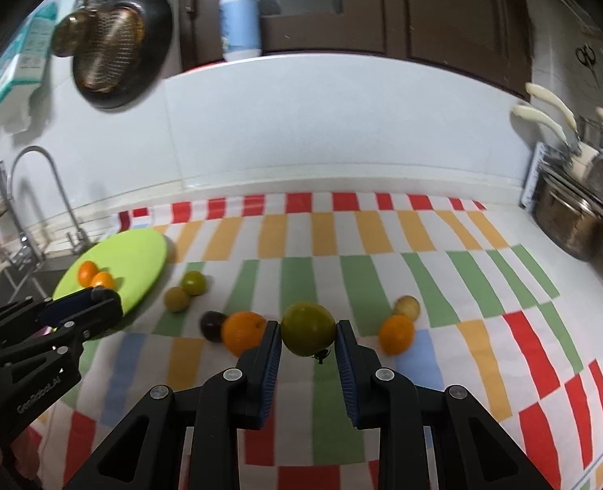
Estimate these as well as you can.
- What distance is there between pixel (334, 57) and pixel (266, 154)? [inches] Digits only.
= 7.5
- Has pixel (180, 130) got more than 20 inches of space between it and the camera?
= no
- Order pixel (222, 182) and pixel (334, 57) by distance to the camera: which is closest?
= pixel (334, 57)
- What distance separates pixel (460, 76) from the camera? [inches] Digits only.
= 11.2
- Tell me the distance from the viewpoint to pixel (305, 374). [inches] Digits only.
= 7.0
- In three-dimensional space, how far apart are pixel (222, 182) and pixel (305, 374)? [inches] Digits only.
= 13.3
- How far is pixel (460, 76) to pixel (180, 130)? [inches] Digits only.
= 18.8
- Depth to pixel (197, 141), please. [inches] Digits only.
= 14.1
